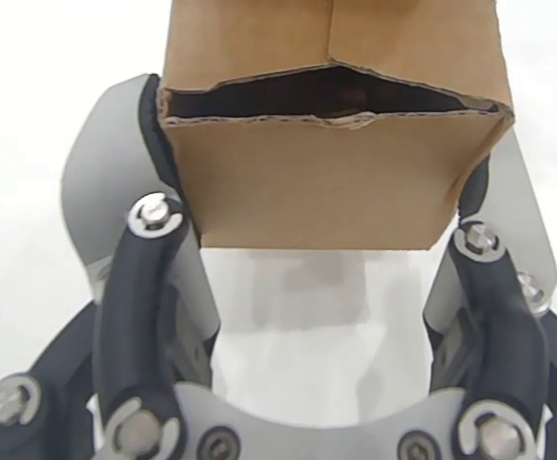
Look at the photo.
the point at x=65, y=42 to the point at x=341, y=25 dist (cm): 21.8
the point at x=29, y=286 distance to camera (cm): 19.2
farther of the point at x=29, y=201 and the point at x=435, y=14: point at x=29, y=201
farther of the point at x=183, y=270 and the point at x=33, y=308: point at x=33, y=308
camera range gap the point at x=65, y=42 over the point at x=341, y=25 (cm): 16.3
